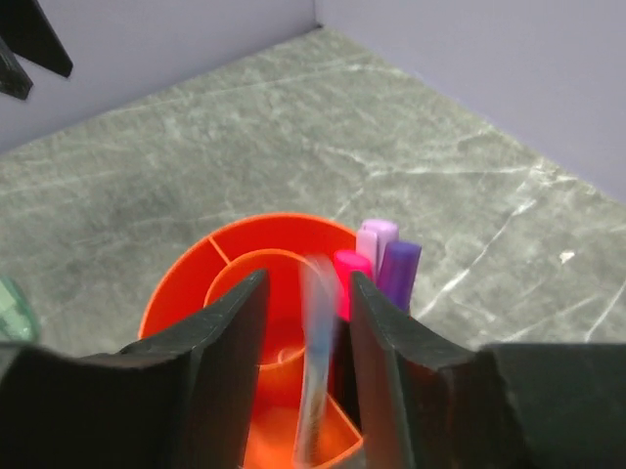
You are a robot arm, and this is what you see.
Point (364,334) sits 9.7 centimeters from the camera.
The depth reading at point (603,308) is 29.7 centimeters.
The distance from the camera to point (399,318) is 9.7 centimeters.
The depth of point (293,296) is 22.5 centimeters.
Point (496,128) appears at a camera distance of 43.8 centimeters.
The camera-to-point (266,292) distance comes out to 14.5 centimeters.
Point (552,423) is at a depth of 3.0 centimeters.
